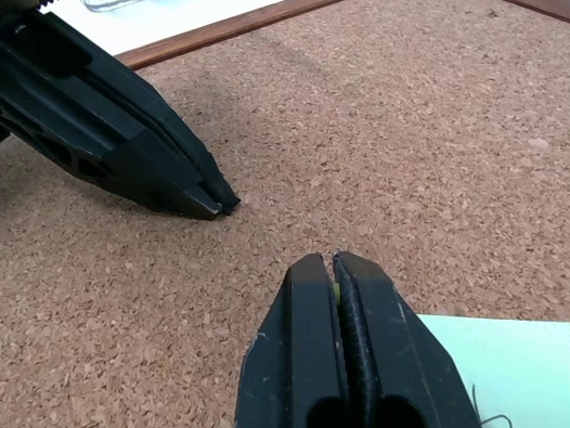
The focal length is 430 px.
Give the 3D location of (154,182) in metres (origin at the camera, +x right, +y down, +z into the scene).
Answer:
(-0.035, -0.008, 0.116)

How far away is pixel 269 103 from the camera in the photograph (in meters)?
0.17

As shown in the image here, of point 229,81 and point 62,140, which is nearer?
point 62,140

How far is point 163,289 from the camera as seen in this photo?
0.11 meters

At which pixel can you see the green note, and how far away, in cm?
[530, 392], 8.4 cm

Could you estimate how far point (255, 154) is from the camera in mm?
148

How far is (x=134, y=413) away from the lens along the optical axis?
90 mm

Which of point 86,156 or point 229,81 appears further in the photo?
point 229,81

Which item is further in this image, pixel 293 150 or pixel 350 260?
pixel 293 150

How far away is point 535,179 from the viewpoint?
126 millimetres

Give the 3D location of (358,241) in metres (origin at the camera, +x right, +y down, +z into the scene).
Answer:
(0.020, 0.007, 0.117)

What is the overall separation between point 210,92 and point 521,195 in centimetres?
12.4

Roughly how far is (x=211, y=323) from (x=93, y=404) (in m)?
0.03

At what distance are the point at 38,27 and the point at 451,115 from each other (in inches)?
5.21

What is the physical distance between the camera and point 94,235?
128mm

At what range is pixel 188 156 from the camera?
0.399ft

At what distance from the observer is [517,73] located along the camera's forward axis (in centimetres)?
16.7

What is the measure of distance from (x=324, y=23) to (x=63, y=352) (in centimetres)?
18.8
